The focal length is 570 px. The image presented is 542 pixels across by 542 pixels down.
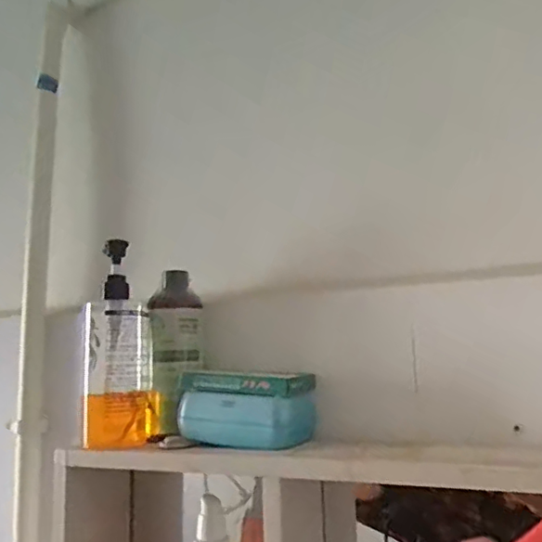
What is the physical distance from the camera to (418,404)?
0.554 m

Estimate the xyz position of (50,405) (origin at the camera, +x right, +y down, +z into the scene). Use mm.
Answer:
(-259, 157, 666)

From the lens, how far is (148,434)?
0.533 metres

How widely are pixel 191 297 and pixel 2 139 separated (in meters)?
0.329

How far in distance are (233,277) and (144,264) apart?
120 millimetres

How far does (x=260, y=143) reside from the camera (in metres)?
0.658

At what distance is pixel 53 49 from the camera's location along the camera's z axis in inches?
32.44

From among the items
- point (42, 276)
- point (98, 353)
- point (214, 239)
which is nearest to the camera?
point (98, 353)

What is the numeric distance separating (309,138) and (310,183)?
5.3cm

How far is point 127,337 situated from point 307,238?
0.843 ft

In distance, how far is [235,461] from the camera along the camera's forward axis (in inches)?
17.80

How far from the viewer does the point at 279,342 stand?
68.5cm

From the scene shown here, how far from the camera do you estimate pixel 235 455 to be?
45.7cm

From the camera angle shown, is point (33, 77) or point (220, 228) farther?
point (33, 77)

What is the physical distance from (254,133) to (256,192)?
6.9 centimetres

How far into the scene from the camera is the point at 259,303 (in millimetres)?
650

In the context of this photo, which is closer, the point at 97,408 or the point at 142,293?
the point at 97,408

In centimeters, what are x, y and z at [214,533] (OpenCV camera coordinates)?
(-4.7, 22.0, 47.5)

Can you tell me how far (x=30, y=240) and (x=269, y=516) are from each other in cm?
49.2

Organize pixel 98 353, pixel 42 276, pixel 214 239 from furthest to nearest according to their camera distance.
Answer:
1. pixel 42 276
2. pixel 214 239
3. pixel 98 353

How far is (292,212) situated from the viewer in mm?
691

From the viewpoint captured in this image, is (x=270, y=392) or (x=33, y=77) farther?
(x=33, y=77)

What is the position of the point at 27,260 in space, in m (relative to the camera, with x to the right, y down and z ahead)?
(-0.302, -0.013, 0.703)
